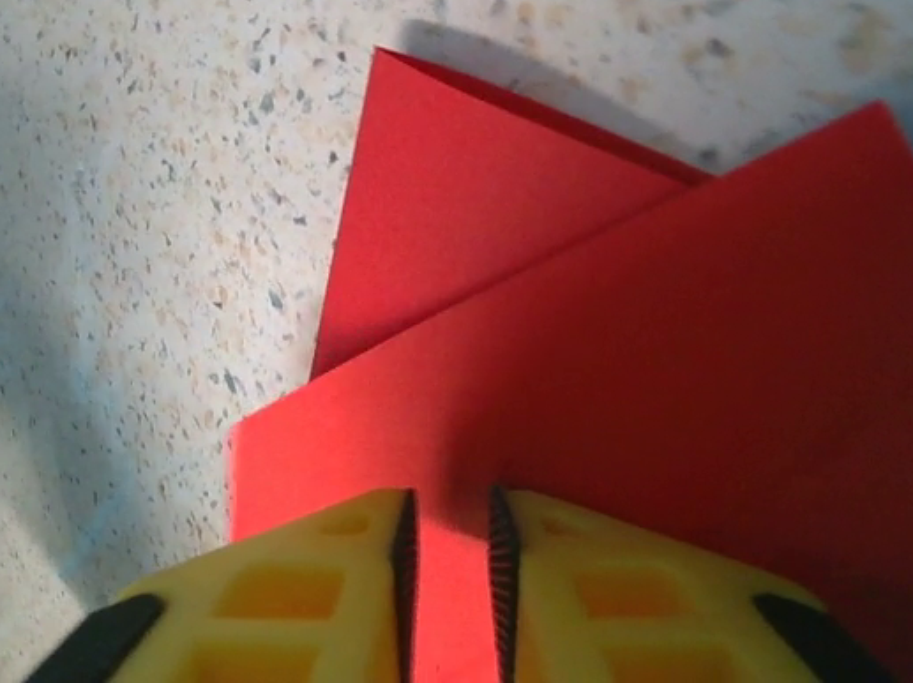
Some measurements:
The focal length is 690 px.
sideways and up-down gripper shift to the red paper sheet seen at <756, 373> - right 3 centimeters and up 4 centimeters
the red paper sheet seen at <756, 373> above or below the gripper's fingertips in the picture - above
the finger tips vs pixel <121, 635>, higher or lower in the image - higher
